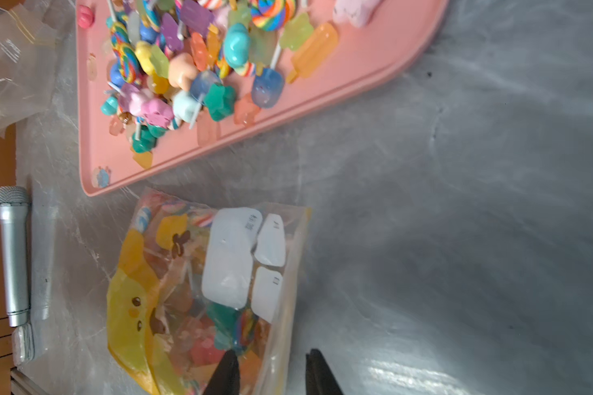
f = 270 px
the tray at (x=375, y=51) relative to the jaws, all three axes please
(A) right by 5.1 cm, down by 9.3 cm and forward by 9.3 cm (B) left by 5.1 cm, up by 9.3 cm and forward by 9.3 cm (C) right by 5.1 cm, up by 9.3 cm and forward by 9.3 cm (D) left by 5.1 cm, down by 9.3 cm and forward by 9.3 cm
C
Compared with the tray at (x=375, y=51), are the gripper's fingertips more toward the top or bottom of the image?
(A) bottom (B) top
A
